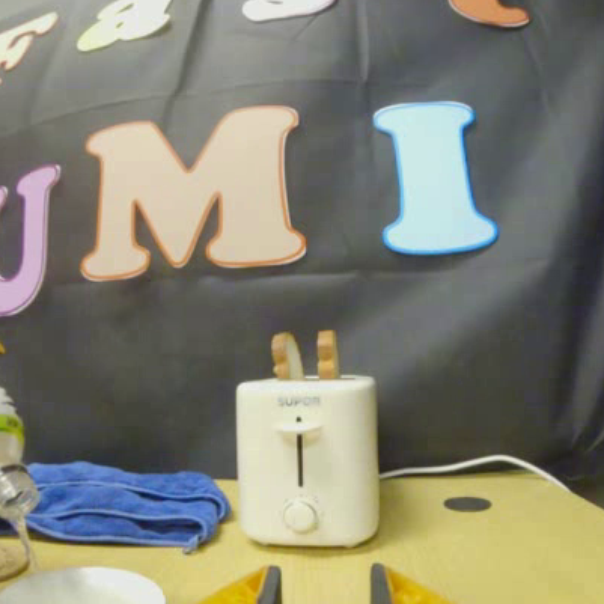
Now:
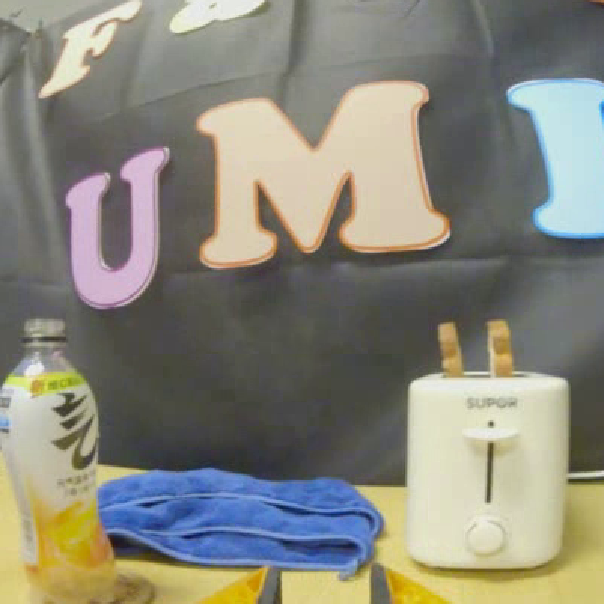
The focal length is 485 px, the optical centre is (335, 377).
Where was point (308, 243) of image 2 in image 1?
[177, 258]
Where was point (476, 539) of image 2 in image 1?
[291, 519]
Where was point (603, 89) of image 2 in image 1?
[466, 112]
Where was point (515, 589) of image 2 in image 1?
[332, 564]
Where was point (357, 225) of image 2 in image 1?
[222, 242]
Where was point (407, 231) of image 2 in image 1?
[266, 248]
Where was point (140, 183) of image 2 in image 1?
[33, 198]
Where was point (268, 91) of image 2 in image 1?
[154, 113]
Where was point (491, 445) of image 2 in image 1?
[299, 436]
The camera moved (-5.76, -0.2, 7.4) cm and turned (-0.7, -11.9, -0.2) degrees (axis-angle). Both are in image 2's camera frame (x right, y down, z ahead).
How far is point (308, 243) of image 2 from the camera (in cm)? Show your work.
Same point in image 1: (177, 258)
Lens distortion: too large to triangulate
Depth by eye ≈ 68.6 cm
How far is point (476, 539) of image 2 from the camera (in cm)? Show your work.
Same point in image 1: (291, 519)
Lens distortion: too large to triangulate
Depth by eye ≈ 33.5 cm
